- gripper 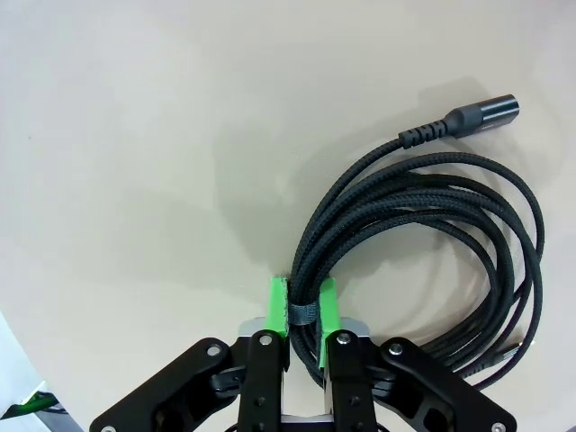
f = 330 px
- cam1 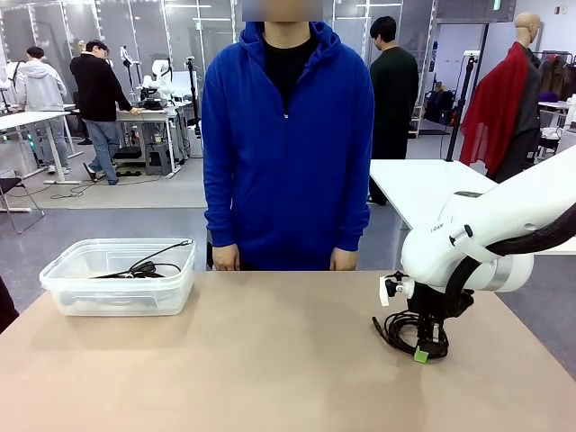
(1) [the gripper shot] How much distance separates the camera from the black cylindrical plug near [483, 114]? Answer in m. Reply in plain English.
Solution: 0.107 meters, roughly.
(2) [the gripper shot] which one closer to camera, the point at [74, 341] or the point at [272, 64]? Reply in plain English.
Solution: The point at [272, 64] is closer to the camera.
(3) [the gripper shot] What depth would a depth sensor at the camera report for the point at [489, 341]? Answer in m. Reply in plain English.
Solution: 0.134 meters or so.
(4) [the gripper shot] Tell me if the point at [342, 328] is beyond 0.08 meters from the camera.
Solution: yes
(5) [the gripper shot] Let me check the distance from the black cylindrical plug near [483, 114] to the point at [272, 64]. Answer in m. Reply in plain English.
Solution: My estimate is 0.088 meters.
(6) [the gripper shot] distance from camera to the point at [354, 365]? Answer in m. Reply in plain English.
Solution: Somewhere near 0.090 meters.
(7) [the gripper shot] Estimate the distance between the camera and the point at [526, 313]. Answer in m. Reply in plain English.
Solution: About 0.149 meters from the camera.
